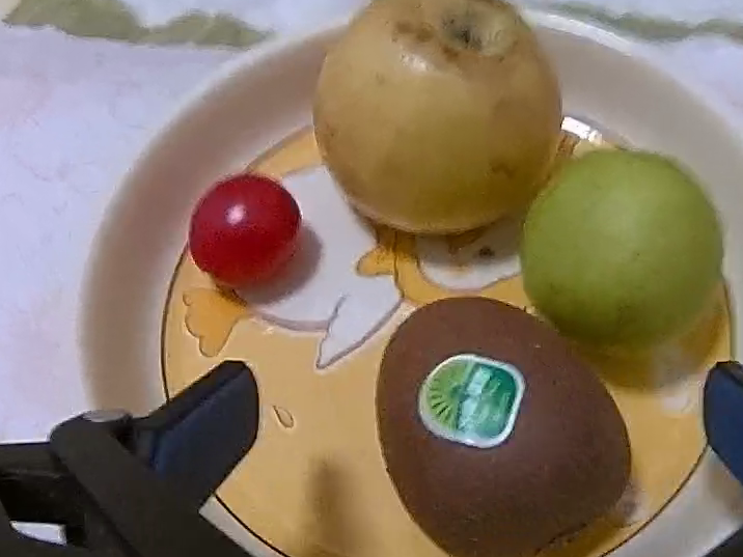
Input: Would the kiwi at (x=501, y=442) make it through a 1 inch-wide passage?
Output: no
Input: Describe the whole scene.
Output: A plate with a bird design on it holds a yellowish apple-like fruit, a round green fruit, a small shiny red fruit and a brown kiwi-like fruit with a green sticker. The plate rests on a light, patterned surface. Dark gripper fingers reach in from the lower left and right edges.
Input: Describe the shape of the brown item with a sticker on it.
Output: It is a rounded oval, a bit like an egg.
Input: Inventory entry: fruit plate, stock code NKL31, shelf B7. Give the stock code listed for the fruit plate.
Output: NKL31
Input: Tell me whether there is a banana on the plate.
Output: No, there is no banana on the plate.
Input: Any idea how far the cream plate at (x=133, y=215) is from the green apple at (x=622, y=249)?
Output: 5.4 inches
